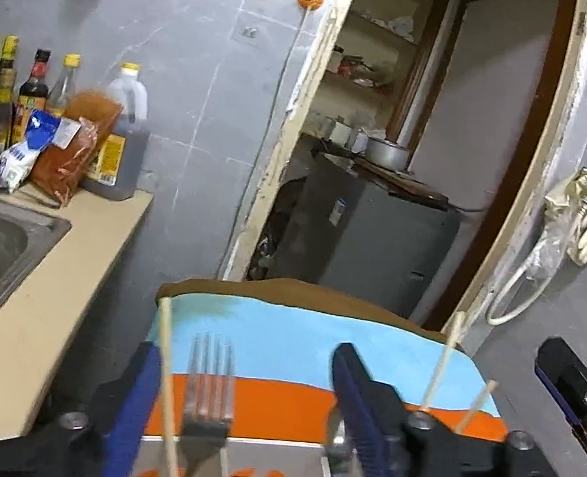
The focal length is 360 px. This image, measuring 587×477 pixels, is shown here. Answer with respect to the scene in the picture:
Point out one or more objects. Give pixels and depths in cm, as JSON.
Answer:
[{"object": "tabletop", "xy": [300, 286], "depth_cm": 57.2}, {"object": "upright fork", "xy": [209, 412], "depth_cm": 15.0}]

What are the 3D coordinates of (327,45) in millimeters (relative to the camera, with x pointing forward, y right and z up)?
(671, 80, 395)

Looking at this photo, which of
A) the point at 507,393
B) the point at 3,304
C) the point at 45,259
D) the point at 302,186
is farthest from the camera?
the point at 302,186

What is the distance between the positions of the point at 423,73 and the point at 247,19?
1.597 m

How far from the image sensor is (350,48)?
190.6 cm

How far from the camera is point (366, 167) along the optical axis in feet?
4.951

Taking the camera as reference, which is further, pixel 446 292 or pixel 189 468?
pixel 446 292

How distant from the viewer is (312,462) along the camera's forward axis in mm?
173

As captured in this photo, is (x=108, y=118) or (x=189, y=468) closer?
(x=189, y=468)

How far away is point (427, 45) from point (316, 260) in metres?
1.458

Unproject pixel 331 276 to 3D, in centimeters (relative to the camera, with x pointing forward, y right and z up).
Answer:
(130.2, 13.8, -13.6)

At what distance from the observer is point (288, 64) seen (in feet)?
2.171

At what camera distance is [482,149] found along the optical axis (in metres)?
1.357

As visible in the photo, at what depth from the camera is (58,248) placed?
41.4 centimetres

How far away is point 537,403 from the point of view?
0.764m

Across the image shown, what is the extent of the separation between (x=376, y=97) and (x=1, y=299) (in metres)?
2.144

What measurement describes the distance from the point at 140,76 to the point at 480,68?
1539 millimetres

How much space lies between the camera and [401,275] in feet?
4.502
